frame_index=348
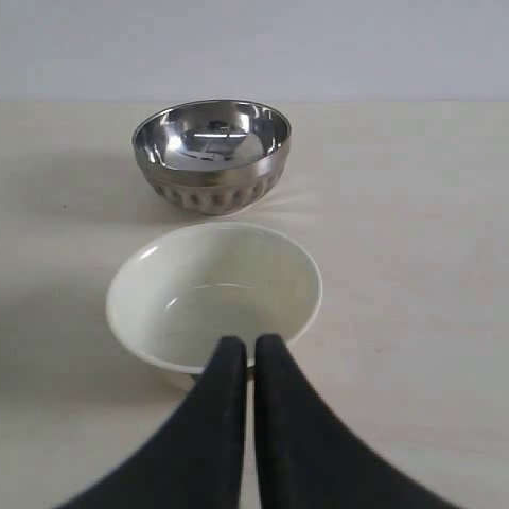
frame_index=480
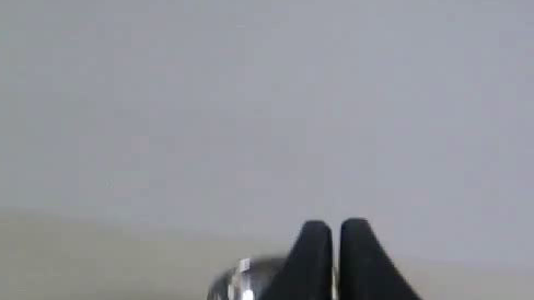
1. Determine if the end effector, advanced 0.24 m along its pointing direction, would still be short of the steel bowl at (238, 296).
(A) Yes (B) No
(A) Yes
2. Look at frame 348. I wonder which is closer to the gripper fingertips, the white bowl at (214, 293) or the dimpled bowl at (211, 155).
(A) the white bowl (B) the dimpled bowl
(A) the white bowl
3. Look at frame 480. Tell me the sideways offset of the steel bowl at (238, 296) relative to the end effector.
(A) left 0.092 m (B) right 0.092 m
(A) left 0.092 m
